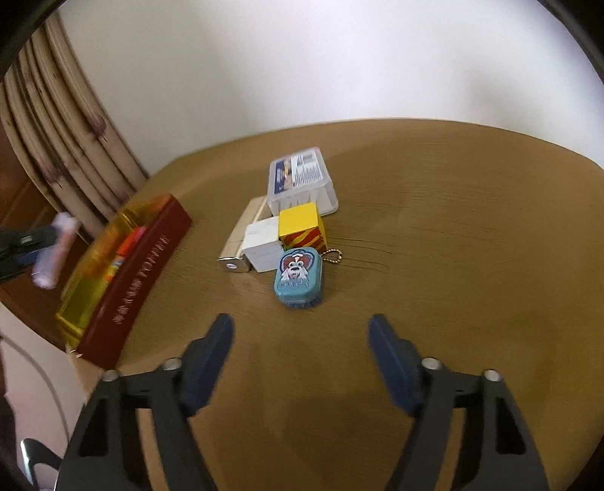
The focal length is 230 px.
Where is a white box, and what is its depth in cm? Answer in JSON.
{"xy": [263, 242], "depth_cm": 18.4}
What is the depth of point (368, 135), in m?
0.336
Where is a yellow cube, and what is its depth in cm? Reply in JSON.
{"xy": [301, 226], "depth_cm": 18.3}
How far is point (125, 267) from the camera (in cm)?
20.7
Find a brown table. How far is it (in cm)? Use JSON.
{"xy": [453, 264], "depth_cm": 15.3}
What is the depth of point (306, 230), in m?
0.181
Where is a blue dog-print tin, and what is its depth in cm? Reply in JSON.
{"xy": [299, 277], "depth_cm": 16.1}
